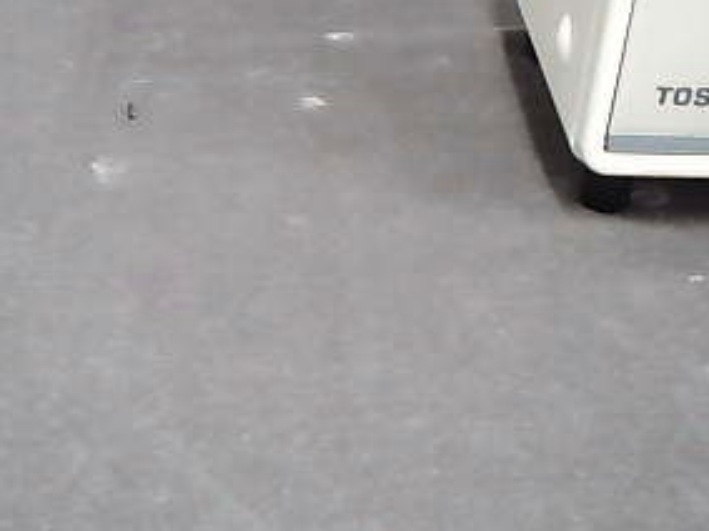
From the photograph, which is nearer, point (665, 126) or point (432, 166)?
point (665, 126)

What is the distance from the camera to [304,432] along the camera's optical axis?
30.5cm

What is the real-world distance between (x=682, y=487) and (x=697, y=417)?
0.03 meters

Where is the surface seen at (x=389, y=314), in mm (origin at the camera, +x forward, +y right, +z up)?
(356, 11, -15)

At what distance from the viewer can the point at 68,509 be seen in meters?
0.27

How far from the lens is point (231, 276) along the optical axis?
36.9 centimetres

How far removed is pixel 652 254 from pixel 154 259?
16.9 cm

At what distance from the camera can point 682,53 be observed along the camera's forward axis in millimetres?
371

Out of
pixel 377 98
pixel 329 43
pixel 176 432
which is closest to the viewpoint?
pixel 176 432

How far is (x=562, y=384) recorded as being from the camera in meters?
0.33

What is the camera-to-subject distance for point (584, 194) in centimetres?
42.1

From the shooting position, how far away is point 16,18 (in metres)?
0.55

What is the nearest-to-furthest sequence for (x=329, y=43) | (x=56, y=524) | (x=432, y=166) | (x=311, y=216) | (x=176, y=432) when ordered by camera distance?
(x=56, y=524) < (x=176, y=432) < (x=311, y=216) < (x=432, y=166) < (x=329, y=43)

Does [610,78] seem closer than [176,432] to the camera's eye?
No

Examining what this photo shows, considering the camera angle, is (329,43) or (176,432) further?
(329,43)

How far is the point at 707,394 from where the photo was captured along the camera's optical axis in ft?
1.08

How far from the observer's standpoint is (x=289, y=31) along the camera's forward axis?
55.6cm

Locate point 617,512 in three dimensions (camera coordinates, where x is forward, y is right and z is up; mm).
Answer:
(285, 67, -63)

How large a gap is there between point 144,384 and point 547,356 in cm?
12.0

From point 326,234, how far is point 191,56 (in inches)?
6.48

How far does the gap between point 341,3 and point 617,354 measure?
0.998 feet

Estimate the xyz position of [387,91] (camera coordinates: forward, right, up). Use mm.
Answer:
(501, 14, 75)

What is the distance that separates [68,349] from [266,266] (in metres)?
0.07
